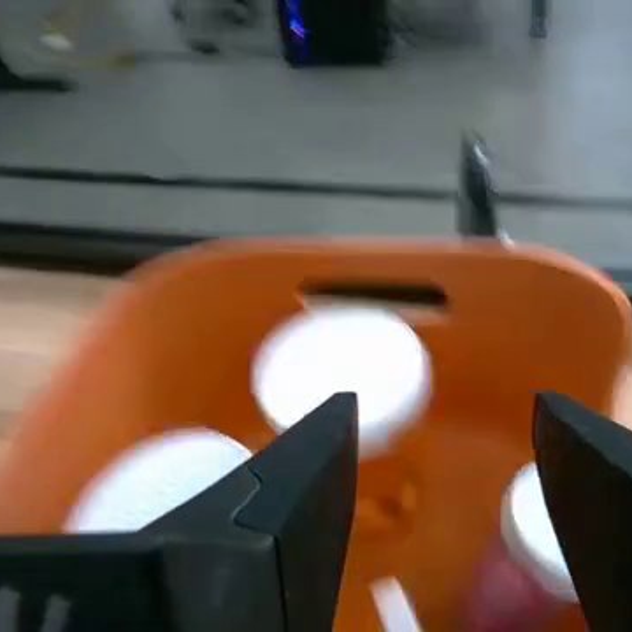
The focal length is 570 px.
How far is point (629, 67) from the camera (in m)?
2.392
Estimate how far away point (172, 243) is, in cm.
30.0
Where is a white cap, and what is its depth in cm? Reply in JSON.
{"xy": [339, 350], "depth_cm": 16.6}
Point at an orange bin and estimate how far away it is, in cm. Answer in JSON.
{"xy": [525, 334], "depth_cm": 17.5}
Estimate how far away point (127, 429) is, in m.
0.170
